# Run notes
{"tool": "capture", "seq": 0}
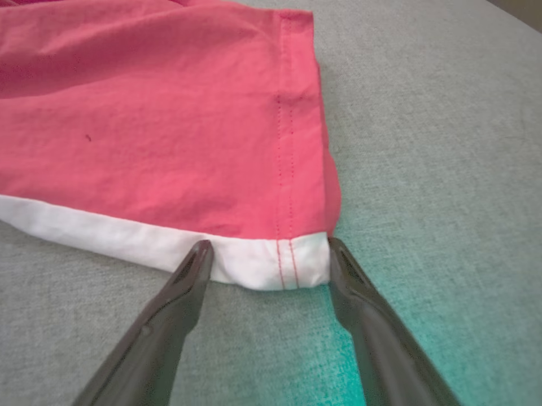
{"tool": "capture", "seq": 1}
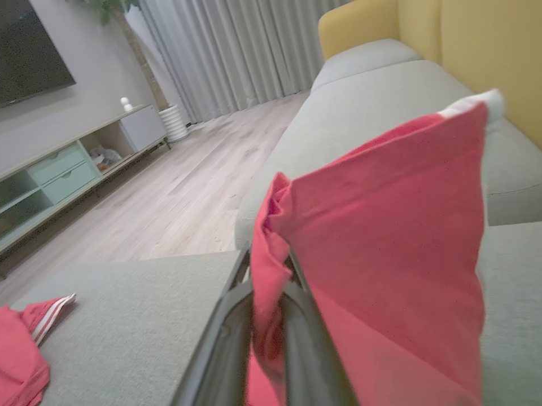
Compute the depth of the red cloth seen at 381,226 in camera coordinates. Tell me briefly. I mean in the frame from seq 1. Roughly 125 mm.
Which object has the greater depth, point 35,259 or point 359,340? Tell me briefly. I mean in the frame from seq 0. Point 35,259.
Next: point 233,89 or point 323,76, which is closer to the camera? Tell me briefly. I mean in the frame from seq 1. Point 323,76 is nearer.
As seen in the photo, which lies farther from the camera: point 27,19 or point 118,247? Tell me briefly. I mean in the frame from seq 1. I'd go with point 27,19.
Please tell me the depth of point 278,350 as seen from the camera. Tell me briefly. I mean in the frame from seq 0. 89 mm, roughly.
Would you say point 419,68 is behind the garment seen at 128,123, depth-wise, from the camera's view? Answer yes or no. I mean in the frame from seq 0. Yes.
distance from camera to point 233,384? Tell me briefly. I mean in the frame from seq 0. Its depth is about 84 mm.
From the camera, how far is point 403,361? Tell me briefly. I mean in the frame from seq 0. 60 mm.
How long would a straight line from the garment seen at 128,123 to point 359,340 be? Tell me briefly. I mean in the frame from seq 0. Approximately 117 mm.
